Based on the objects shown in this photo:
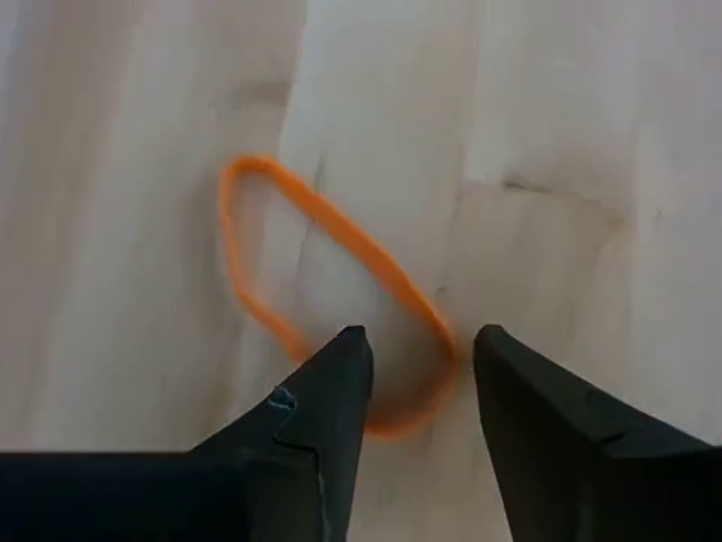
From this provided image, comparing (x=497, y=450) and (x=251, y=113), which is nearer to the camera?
(x=497, y=450)

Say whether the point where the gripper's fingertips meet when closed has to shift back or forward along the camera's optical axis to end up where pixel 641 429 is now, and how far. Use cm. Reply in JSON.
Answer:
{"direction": "back", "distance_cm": 4.7}

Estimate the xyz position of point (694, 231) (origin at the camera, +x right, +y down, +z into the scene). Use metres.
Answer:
(0.082, -0.010, 0.116)

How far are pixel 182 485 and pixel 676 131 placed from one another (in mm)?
137

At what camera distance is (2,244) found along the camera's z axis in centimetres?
12.5

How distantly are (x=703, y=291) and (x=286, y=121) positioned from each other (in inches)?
4.38

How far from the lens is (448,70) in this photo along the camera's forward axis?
0.13 m

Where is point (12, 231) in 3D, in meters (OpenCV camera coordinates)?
(-0.087, -0.010, 0.125)

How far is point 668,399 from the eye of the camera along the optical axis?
110 mm

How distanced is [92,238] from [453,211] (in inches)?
3.53

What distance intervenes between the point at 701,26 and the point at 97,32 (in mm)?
163

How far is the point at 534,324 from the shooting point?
0.12 m

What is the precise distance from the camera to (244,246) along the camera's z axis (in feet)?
0.40

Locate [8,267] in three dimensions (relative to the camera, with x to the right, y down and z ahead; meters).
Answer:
(-0.087, -0.001, 0.123)

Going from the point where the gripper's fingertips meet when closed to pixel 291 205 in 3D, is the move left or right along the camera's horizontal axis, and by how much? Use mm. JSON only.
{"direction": "left", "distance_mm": 33}

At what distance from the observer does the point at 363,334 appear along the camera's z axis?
0.330 ft

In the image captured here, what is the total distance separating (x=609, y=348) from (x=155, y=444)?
0.11m

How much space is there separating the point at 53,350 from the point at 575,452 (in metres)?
0.12

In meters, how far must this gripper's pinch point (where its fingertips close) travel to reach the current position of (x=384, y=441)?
0.02

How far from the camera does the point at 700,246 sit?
116mm

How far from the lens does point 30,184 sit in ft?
0.42

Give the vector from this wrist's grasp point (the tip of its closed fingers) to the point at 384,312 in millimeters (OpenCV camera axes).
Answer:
(-10, -8, 8)

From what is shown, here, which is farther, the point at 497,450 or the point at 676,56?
the point at 676,56

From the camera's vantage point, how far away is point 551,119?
12.3 cm
